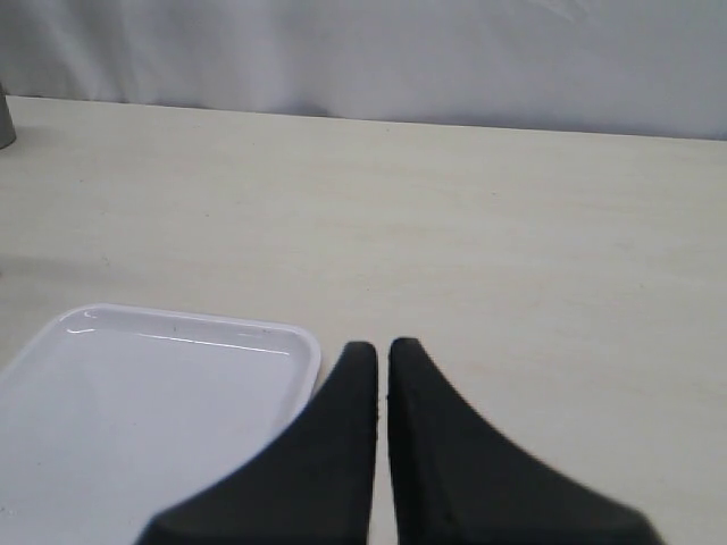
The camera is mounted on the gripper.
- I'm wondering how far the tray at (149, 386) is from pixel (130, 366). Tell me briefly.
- roughly 0.026 metres
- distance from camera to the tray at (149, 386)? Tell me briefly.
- It's roughly 0.362 metres from the lens.
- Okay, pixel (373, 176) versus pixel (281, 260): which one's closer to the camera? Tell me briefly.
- Pixel (281, 260) sits closer.
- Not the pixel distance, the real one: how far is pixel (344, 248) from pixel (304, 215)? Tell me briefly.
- Close to 0.070 metres.
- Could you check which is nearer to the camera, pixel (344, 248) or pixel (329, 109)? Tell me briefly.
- That's pixel (344, 248).
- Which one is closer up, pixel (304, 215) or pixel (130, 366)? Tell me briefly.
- That would be pixel (130, 366).
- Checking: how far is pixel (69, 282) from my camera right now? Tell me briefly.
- It's roughly 0.453 metres from the lens.
